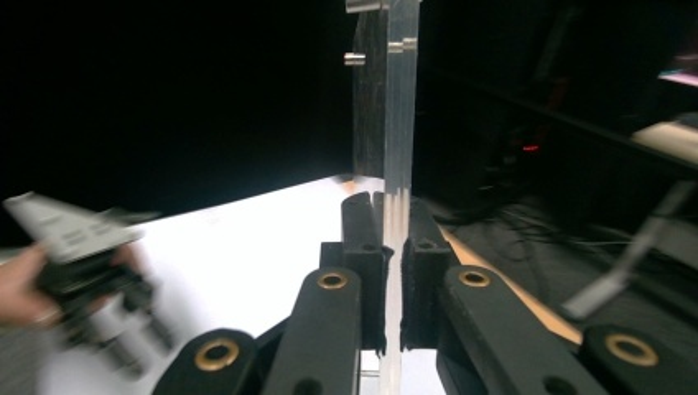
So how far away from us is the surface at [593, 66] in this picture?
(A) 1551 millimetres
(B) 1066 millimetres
A
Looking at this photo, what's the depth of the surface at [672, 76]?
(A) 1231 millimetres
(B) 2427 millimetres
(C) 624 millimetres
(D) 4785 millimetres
A
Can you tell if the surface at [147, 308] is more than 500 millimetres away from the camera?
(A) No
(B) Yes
A
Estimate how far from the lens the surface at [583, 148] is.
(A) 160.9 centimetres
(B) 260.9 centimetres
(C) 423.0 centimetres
A
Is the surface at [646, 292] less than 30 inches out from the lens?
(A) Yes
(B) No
B
